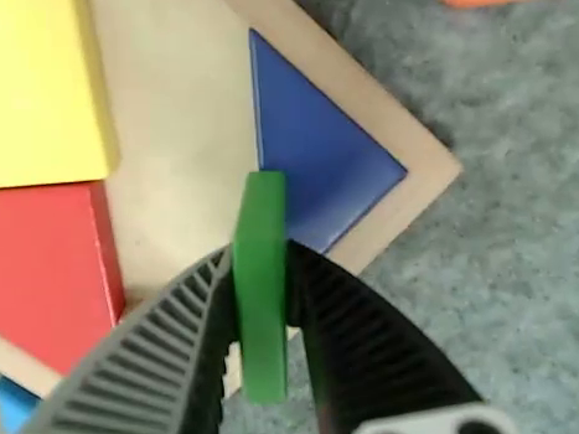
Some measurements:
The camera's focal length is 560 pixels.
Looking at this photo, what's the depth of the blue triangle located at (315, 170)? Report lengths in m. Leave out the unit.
0.121
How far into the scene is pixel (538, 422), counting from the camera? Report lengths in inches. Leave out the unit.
6.4
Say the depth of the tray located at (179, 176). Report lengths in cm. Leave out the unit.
12.5
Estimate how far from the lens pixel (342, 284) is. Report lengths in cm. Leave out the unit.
10.9
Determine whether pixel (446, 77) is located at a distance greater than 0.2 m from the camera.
no
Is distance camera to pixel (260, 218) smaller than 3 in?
no
